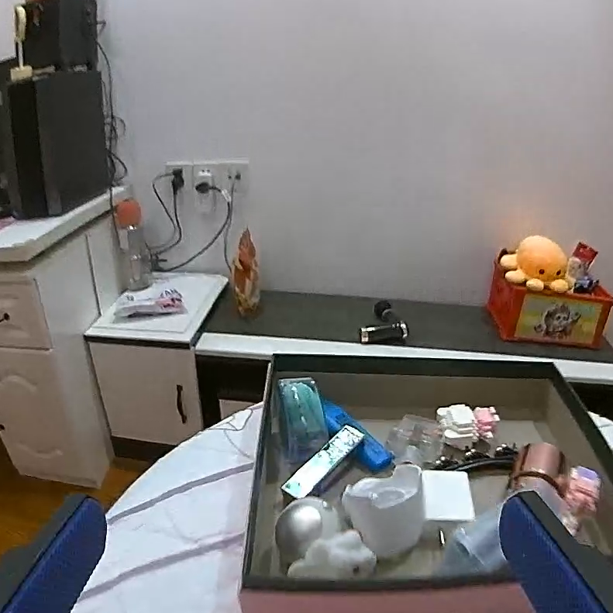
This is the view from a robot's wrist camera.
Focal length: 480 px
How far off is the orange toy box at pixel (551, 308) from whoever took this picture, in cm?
Roughly 114.0 cm from the viewpoint.
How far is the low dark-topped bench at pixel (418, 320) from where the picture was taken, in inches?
50.3 in.
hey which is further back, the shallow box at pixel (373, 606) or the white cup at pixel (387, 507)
The white cup is the more distant one.
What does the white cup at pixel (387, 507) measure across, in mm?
I'd say 50 mm.
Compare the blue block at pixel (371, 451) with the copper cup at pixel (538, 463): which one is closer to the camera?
The copper cup sits closer.
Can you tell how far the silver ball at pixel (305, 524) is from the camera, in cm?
It's 28.2 cm away.
